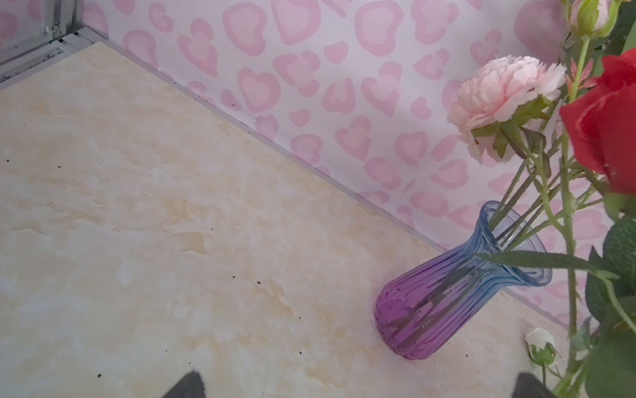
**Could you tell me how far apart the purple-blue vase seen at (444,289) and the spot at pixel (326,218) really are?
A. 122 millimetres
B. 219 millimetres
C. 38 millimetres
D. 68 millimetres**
B.

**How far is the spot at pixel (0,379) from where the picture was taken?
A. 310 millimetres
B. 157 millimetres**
A.

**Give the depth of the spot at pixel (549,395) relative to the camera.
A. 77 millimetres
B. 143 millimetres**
A.

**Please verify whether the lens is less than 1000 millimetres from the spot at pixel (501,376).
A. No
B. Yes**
B.

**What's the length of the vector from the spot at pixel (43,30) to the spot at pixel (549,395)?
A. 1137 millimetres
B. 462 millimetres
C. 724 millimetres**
C.

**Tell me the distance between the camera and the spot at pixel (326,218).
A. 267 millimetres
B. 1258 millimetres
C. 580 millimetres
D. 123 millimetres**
C.

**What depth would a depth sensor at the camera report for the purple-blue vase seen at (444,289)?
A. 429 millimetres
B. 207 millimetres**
A.

